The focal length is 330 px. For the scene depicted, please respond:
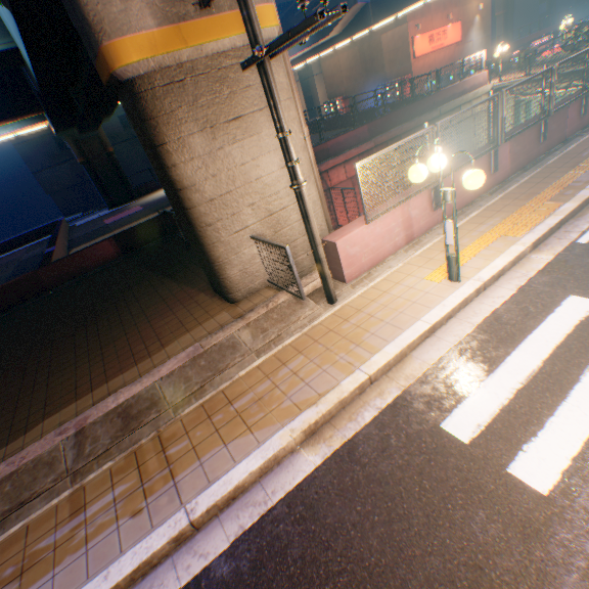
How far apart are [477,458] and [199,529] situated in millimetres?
3187

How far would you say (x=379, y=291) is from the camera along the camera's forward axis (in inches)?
250

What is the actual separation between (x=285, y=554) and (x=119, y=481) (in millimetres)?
2549

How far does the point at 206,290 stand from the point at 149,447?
437 centimetres

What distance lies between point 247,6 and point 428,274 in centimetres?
506

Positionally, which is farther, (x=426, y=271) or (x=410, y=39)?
(x=410, y=39)

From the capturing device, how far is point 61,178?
3755cm

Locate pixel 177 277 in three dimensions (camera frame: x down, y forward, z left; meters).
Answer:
(-0.51, 9.91, 3.59)

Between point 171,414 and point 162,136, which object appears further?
point 162,136

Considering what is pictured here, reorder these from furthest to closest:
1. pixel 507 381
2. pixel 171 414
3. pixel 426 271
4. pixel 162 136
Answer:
pixel 426 271
pixel 162 136
pixel 171 414
pixel 507 381

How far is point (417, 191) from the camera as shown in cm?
703

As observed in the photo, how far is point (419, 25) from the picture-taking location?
1149 inches

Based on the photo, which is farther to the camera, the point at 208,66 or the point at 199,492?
the point at 208,66

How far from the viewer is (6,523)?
14.1 ft

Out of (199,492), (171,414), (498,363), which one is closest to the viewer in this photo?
(199,492)

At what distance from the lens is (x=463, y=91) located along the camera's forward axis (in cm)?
2290

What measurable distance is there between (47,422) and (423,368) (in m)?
6.41

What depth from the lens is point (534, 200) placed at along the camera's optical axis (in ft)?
24.8

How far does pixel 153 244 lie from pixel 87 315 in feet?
18.2

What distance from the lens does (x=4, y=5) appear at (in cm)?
776

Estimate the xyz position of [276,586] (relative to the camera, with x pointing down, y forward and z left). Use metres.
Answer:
(2.78, 3.09, 0.17)

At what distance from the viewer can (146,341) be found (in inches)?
280

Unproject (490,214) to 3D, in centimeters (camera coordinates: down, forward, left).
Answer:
(-185, 769, -451)
